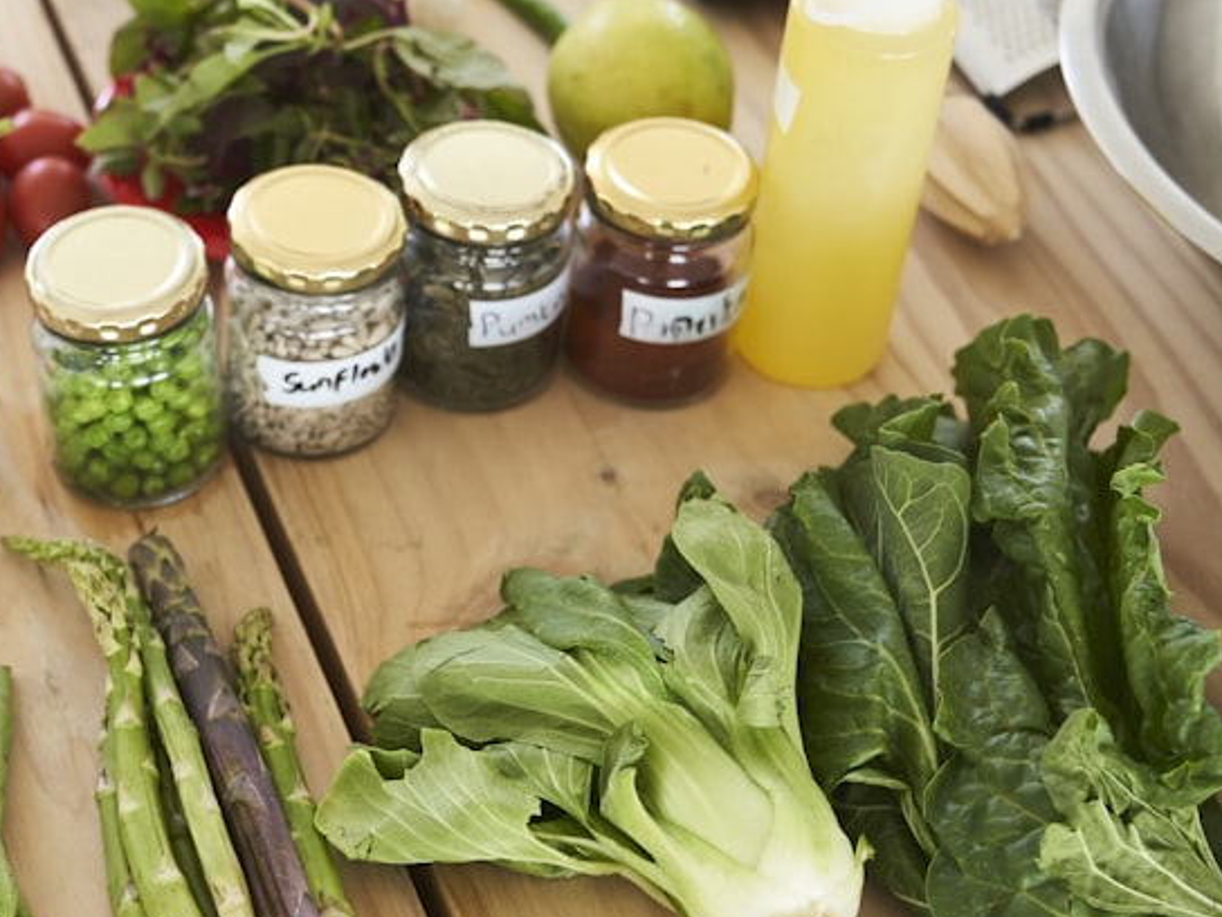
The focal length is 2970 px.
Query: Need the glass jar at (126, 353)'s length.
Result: approximately 11.3 centimeters
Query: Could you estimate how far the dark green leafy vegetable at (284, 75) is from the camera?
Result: approximately 122.3 centimeters
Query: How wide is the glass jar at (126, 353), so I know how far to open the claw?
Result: approximately 6.7 centimeters
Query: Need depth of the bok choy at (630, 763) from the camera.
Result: approximately 98.4 centimeters
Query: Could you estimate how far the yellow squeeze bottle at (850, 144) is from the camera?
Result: approximately 112.1 centimeters
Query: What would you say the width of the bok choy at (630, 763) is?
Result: approximately 13.4 centimeters
